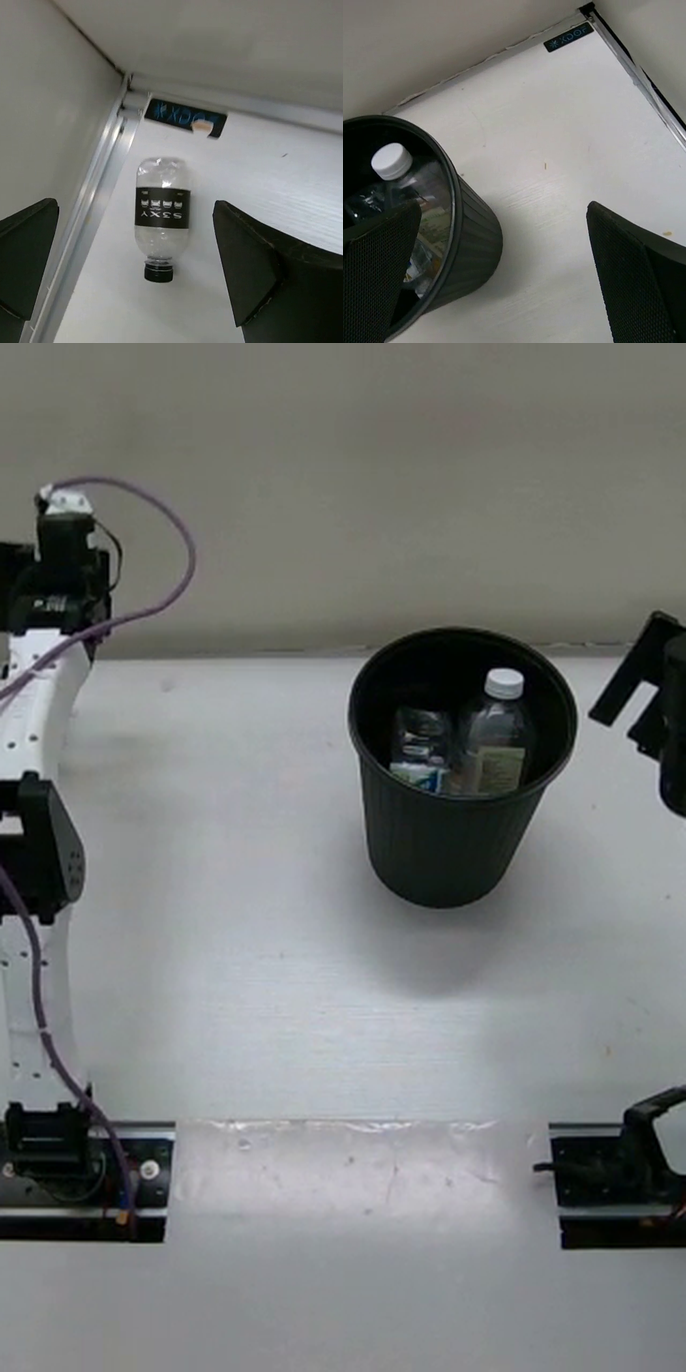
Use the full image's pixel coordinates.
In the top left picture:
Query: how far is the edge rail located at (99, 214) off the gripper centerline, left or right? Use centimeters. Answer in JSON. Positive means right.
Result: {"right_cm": -6.0}
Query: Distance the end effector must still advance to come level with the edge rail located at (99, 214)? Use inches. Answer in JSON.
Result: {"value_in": 5.2}
